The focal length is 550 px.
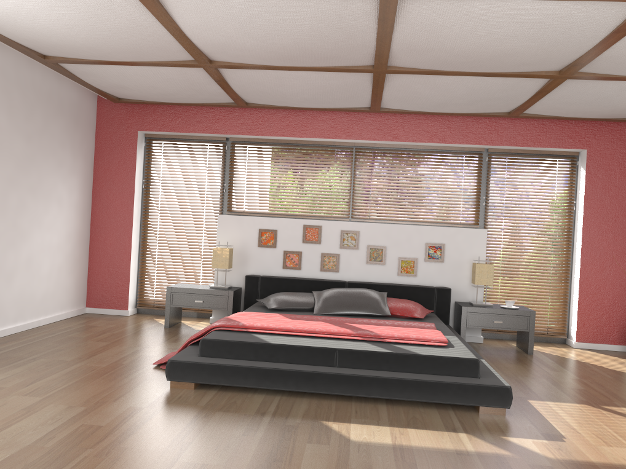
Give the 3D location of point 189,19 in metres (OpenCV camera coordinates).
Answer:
(-0.78, -1.36, 3.44)

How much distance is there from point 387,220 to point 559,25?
321 cm

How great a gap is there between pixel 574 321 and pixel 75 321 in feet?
17.2

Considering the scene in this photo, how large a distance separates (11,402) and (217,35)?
102 inches

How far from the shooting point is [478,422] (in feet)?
10.5

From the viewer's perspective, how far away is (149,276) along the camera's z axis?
6.34 meters

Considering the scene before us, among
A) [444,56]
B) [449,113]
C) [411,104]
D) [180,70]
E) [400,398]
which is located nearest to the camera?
[400,398]

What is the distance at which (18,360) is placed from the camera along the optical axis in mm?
4008

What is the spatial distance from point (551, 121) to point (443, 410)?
12.3ft

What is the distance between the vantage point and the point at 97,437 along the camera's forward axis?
2.67m

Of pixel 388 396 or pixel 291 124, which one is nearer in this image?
pixel 388 396

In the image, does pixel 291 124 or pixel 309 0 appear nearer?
pixel 309 0

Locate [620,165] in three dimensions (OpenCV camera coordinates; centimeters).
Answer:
(323, -72, 573)

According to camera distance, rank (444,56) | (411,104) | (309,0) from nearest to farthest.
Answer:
(309,0), (444,56), (411,104)

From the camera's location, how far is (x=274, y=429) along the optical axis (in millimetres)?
2914

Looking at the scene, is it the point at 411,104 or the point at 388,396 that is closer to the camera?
the point at 388,396

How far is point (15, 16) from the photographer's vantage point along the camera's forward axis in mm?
3506

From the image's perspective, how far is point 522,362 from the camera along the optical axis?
489cm

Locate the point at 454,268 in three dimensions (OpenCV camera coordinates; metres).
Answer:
(1.50, 0.36, 5.78)

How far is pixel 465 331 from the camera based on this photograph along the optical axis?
5.33 meters

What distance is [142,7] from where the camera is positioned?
332 centimetres

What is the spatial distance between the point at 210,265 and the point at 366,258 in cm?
181

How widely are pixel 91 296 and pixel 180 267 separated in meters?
1.04
